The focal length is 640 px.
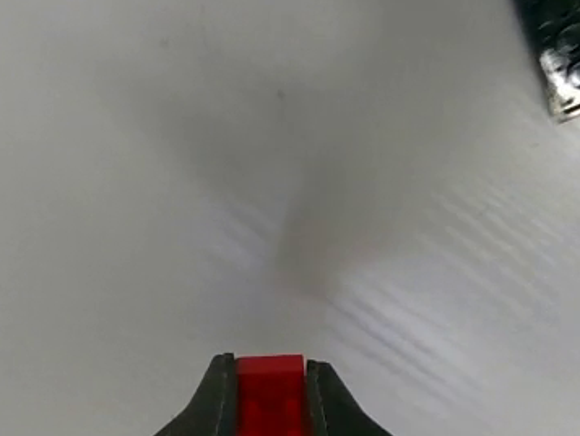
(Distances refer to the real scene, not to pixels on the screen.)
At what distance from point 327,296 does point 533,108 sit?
70 mm

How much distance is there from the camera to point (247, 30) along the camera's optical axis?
0.153 metres

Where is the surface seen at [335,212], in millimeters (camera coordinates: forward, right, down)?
(165, 12, -1)

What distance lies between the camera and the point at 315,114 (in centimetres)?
15.7

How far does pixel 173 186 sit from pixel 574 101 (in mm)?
99

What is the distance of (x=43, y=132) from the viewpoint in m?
0.171

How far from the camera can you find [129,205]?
175mm

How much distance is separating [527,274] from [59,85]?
12.9cm

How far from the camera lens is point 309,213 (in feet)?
0.547

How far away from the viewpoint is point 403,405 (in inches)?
7.21

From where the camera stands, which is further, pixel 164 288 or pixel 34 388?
pixel 34 388

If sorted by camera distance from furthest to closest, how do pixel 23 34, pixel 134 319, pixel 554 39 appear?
pixel 134 319 → pixel 23 34 → pixel 554 39

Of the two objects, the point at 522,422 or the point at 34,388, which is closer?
the point at 522,422

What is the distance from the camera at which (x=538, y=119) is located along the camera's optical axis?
149mm

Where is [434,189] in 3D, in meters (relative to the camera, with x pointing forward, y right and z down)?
(0.159, 0.036, -0.007)

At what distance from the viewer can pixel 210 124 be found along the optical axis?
16.3 centimetres

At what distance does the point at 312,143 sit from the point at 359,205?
20mm

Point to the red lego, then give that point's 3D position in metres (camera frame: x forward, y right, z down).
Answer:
[272,415], at (0.141, -0.004, 0.044)
